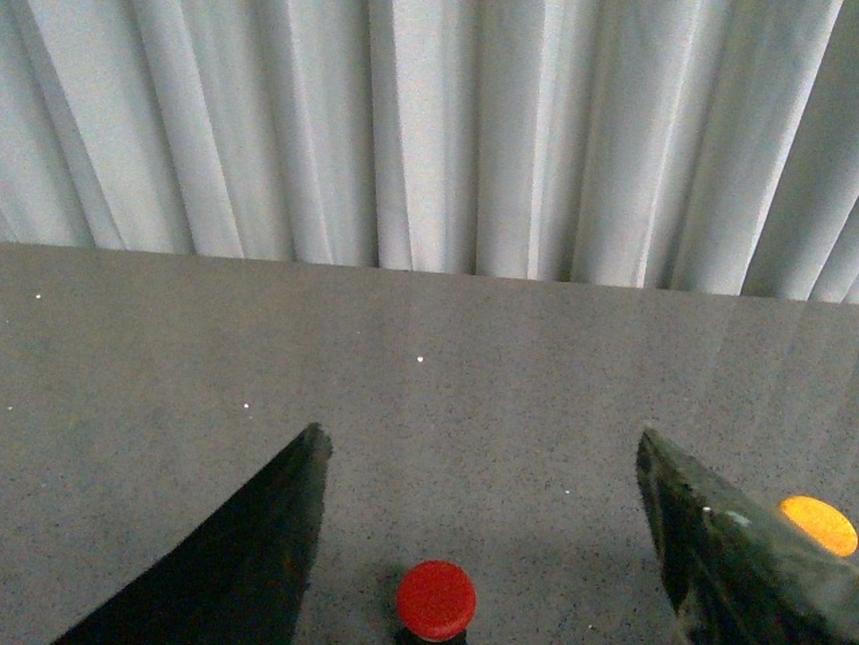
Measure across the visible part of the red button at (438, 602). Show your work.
True size ≈ 3.8 cm
Opposite edges: (395, 602), (477, 602)
Size in the image = 477 - 395 = 82 px
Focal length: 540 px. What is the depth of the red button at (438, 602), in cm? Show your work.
Depth = focal length · true size / size in the image = 540 · 3.8 / 82 = 25.0 cm
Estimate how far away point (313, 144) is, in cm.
62.9
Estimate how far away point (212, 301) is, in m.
0.664
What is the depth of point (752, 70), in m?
0.539
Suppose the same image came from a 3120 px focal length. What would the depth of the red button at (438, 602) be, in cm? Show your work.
Depth = focal length · true size / size in the image = 3120 · 3.8 / 82 = 144.6 cm
